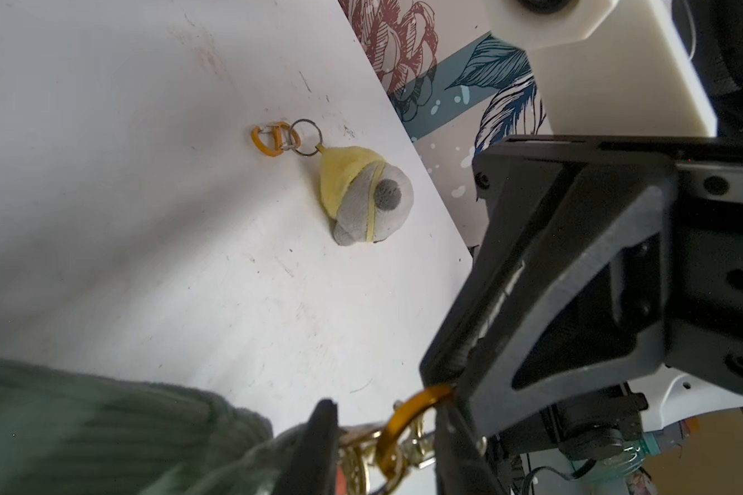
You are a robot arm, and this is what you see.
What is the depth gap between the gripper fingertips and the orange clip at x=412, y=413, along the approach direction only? 0.7cm
